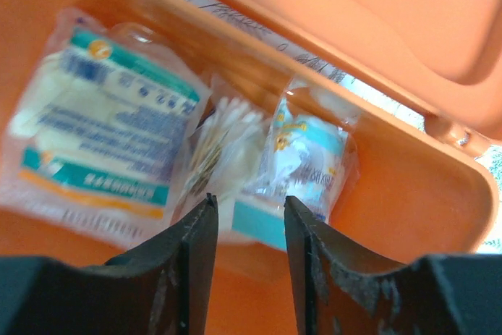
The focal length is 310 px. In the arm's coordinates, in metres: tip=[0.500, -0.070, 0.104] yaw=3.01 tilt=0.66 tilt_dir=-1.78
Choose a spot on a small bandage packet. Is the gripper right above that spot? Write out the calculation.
Small bandage packet: at (308, 165)
Spot straight below the gripper: (247, 179)
Error right in the image ≈ 0.038 m
Error up in the image ≈ 0.007 m
Image right, in the arm's axes = (cos(yaw), sin(yaw)) = (cos(3.01), sin(3.01)) = (-0.991, 0.131)
Image up, in the arm's axes = (-sin(yaw), cos(yaw)) = (-0.131, -0.991)
Move = error right · image right + error up · image up = 0.038 · (-0.991, 0.131) + 0.007 · (-0.131, -0.991) = (-0.039, -0.002) m
New position = tip + move = (0.500, -0.070) + (-0.039, -0.002) = (0.461, -0.072) m
Distance to move = √((-0.039)² + (-0.002)²) = 0.039 m
Lined up (within 0.02 m)? 0.039 ≥ 0.02, so no
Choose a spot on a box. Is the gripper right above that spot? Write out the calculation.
Box: at (406, 183)
Spot straight below the gripper: (247, 179)
Error right in the image ≈ 0.090 m
Error up in the image ≈ 0.001 m
Image right, in the arm's axes = (cos(yaw), sin(yaw)) = (cos(3.01), sin(3.01)) = (-0.991, 0.131)
Image up, in the arm's axes = (-sin(yaw), cos(yaw)) = (-0.131, -0.991)
Move = error right · image right + error up · image up = 0.090 · (-0.991, 0.131) + 0.001 · (-0.131, -0.991) = (-0.089, 0.011) m
New position = tip + move = (0.500, -0.070) + (-0.089, 0.011) = (0.411, -0.059) m
Distance to move = √((-0.089)² + 0.011²) = 0.090 m
Lined up (within 0.02 m)? 0.090 ≥ 0.02, so no
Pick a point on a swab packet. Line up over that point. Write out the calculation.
Swab packet: at (225, 143)
Spot straight below the gripper: (247, 179)
Error right in the image ≈ -0.013 m
Error up in the image ≈ 0.020 m
Image right, in the arm's axes = (cos(yaw), sin(yaw)) = (cos(3.01), sin(3.01)) = (-0.991, 0.131)
Image up, in the arm's axes = (-sin(yaw), cos(yaw)) = (-0.131, -0.991)
Move = error right · image right + error up · image up = -0.013 · (-0.991, 0.131) + 0.020 · (-0.131, -0.991) = (0.010, -0.022) m
New position = tip + move = (0.500, -0.070) + (0.010, -0.022) = (0.510, -0.092) m
Distance to move = √(0.010² + (-0.022)²) = 0.024 m
Lined up already (within 0.02 m)? 0.024 ≥ 0.02, so no
